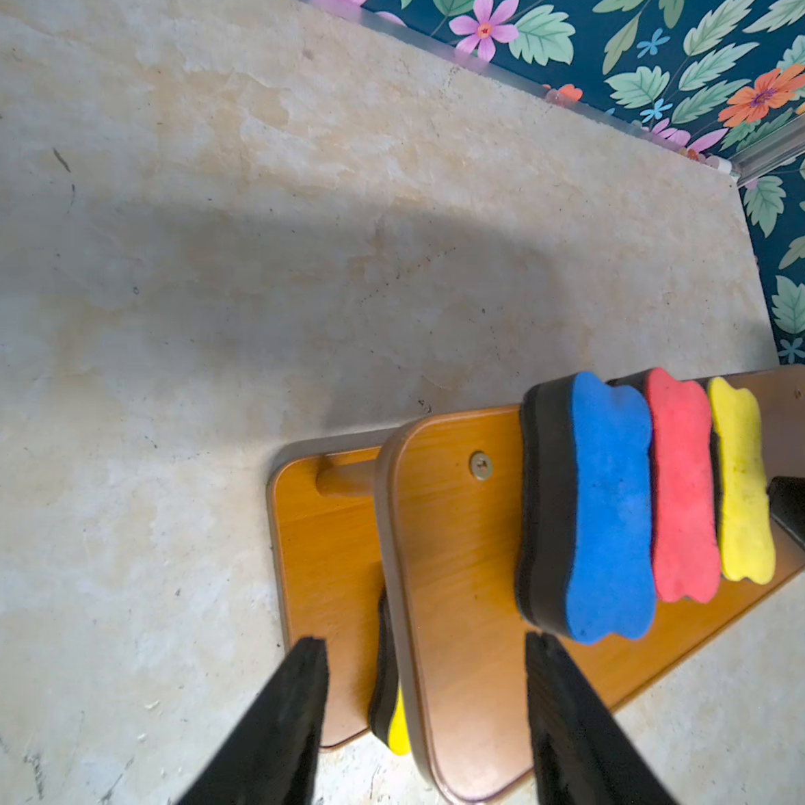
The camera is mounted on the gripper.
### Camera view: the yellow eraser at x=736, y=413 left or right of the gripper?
Right.

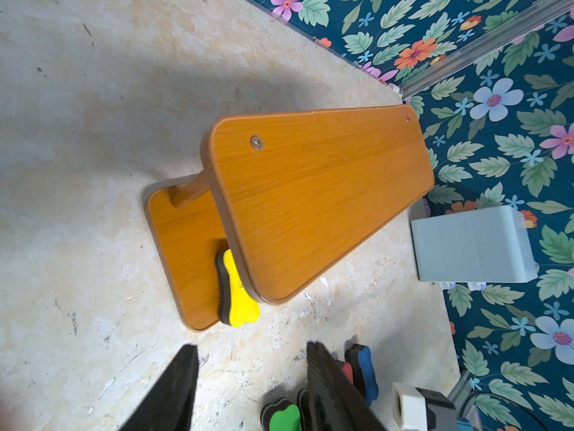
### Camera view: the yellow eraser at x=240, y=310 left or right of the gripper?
Left.

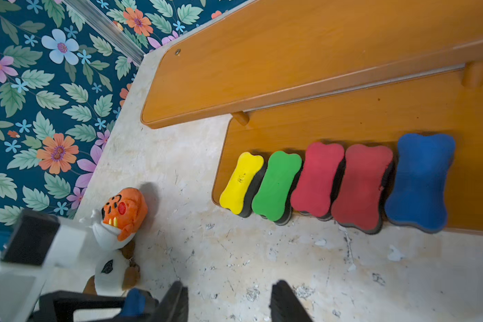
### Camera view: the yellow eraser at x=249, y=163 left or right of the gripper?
Right.

